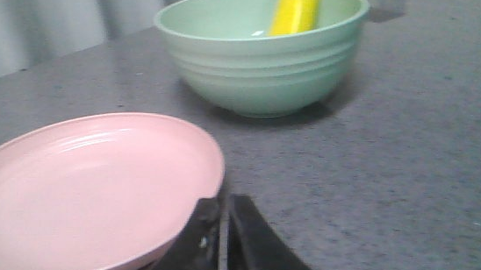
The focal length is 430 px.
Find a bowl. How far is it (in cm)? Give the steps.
Pixel: (250, 73)
Edges: (168, 51), (355, 51)
Apparent size = 355 - 168 = 187 px
Real size: about 16.0 cm
Depth = focal length * real size / apparent size = 430 * 16.0 / 187 = 36.8 cm
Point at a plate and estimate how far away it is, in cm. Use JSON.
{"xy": [82, 200], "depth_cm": 32.1}
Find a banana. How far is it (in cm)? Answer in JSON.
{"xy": [297, 6], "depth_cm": 44.3}
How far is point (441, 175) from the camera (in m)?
0.322
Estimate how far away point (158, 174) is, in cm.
34.1
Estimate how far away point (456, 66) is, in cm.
50.7
